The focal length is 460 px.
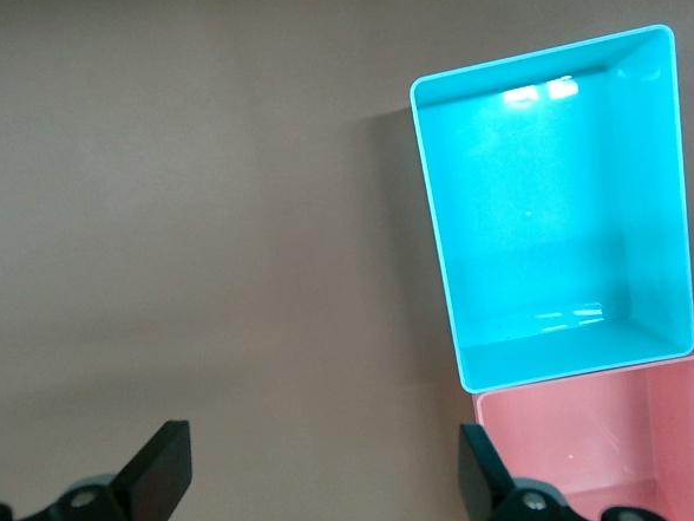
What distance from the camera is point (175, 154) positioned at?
54.6 cm

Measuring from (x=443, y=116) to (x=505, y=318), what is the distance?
0.26 meters

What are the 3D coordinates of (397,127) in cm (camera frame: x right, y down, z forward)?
(5.8, -15.3, 52.6)

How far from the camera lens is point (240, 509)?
619 mm

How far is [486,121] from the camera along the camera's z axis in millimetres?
520

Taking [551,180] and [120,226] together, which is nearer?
[551,180]

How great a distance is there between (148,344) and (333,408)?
25.1 cm

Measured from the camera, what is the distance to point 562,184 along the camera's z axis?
526mm

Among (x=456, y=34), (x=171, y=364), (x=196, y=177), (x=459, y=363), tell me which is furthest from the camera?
(x=171, y=364)

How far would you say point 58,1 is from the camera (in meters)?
0.53

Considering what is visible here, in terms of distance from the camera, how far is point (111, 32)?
528 millimetres

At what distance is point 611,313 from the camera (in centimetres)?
55.0

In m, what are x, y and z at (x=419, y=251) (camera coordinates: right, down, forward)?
(0.087, -0.011, 0.548)

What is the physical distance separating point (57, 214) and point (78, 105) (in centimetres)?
13.4

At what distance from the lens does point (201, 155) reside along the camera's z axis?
544mm

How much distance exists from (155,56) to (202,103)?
0.07 meters

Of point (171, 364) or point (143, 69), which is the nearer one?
point (143, 69)

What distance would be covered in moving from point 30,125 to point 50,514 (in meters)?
0.59

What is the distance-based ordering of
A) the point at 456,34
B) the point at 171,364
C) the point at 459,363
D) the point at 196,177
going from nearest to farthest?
the point at 459,363 < the point at 456,34 < the point at 196,177 < the point at 171,364

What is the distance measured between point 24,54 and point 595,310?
0.74 m

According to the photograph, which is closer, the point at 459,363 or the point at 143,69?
the point at 459,363

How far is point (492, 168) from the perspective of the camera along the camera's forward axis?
1.733 ft

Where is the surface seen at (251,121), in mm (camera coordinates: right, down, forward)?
(-110, -161, 534)
